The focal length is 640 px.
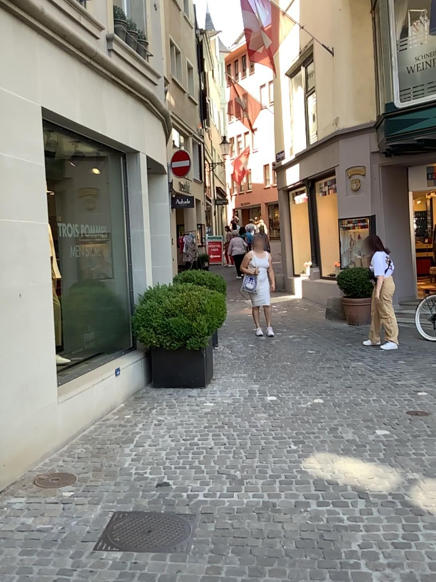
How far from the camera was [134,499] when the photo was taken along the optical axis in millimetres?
4061

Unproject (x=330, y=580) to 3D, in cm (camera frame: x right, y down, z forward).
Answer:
(52, 136, 308)

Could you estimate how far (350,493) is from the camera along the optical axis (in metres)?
4.08

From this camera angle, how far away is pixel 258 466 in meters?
4.56

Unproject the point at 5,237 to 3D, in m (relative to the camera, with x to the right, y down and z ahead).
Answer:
(-1.50, -0.37, 4.45)

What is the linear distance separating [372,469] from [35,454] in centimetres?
240

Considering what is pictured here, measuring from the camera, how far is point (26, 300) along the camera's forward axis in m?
4.63

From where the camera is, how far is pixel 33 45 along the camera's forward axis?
478 centimetres

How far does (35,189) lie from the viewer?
15.6 feet

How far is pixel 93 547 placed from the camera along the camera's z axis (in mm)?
3441

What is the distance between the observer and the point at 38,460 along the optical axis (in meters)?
4.73

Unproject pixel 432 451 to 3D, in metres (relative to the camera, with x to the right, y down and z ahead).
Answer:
(1.54, 1.15, 4.71)

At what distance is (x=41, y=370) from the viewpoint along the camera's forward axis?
15.7 feet
